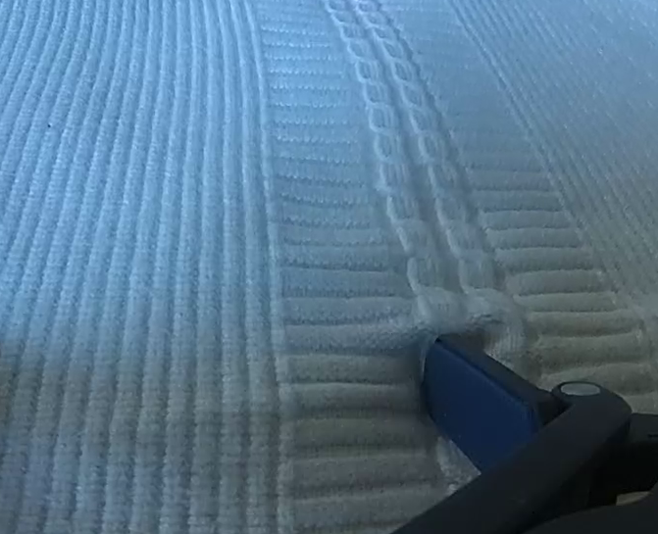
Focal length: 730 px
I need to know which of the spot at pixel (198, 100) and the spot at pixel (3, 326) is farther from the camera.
the spot at pixel (198, 100)
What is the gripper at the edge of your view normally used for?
It is used for grasping and holding objects.
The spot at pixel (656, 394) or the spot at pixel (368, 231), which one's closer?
the spot at pixel (656, 394)
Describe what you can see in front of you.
A pale, ribbed knit fabric fills most of the view, with a braided cable pattern running down between bands of horizontal ridges. At the lower right, a dark gripper with a blue pad on its finger is pressing into the fabric. The lighting is dim and gives the upper part of the fabric a bluish tint.
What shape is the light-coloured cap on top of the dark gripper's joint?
Round, like a small disc
